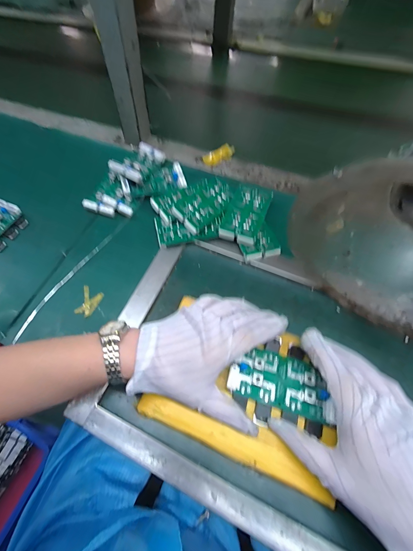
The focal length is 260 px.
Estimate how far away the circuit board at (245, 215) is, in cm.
39.4
